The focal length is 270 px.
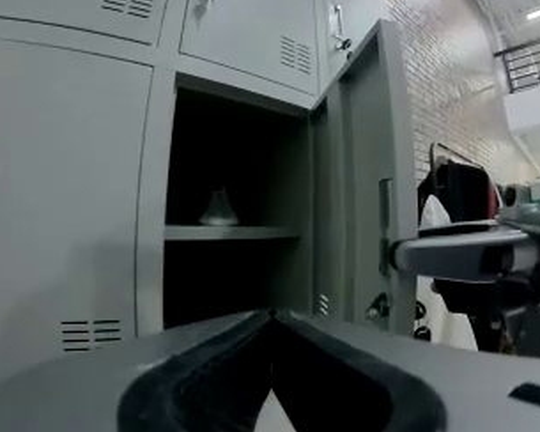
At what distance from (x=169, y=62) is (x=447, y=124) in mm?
2278

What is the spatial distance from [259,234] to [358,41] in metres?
0.51

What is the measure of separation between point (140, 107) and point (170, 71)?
0.07 m

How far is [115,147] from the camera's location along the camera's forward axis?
0.914 ft

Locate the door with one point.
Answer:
(358, 185)

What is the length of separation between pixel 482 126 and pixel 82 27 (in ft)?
12.16

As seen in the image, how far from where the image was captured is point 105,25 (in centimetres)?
25.9

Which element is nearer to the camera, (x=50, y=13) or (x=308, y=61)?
(x=50, y=13)

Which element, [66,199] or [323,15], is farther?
[323,15]

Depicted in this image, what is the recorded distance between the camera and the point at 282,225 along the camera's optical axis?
513 millimetres

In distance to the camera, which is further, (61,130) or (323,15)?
(323,15)

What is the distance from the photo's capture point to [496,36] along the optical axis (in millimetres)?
3862

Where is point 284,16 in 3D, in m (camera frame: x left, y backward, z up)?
(-0.027, -0.416, 0.369)

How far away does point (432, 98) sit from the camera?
1738mm

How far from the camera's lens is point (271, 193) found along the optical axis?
21.21 inches

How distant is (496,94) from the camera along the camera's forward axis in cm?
334.9

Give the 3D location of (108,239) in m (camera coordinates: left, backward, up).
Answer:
(0.182, -0.276, -0.030)

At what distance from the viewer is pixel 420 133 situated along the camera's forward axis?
1.56m
